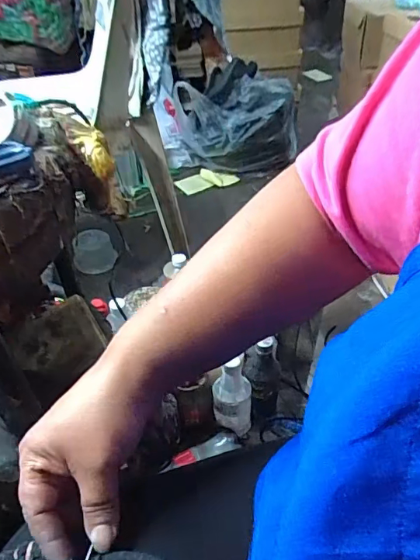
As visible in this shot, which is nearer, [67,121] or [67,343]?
[67,121]

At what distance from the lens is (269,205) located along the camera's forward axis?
0.313m

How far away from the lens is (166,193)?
1.067 metres

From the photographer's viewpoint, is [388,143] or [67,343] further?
[67,343]

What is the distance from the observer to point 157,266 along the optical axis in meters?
1.248

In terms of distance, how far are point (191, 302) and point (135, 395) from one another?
0.224ft

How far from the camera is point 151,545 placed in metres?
0.265

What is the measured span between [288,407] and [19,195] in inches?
26.02

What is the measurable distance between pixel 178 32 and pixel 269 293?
0.751 meters

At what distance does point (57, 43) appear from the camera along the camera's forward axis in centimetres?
168.2

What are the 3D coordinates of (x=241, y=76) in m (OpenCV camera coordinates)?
(0.105, -0.602, 1.610)

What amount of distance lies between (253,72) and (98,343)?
1386 millimetres

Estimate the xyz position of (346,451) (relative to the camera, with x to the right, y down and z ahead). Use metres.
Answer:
(0.048, 0.061, 0.149)

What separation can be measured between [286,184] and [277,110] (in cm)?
138.3

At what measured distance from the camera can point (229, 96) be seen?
1.579m

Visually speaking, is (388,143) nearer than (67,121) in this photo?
Yes

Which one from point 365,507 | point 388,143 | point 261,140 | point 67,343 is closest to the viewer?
point 365,507

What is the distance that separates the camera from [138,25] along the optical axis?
915 millimetres

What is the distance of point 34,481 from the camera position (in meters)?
0.261

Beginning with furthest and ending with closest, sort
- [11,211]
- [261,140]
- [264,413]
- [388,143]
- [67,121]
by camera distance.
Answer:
[261,140] > [264,413] > [67,121] > [11,211] > [388,143]

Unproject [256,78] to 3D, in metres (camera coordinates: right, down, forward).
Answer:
(0.157, -0.610, 1.646)

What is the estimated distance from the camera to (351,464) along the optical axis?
147mm

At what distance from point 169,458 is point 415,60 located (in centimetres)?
67.3
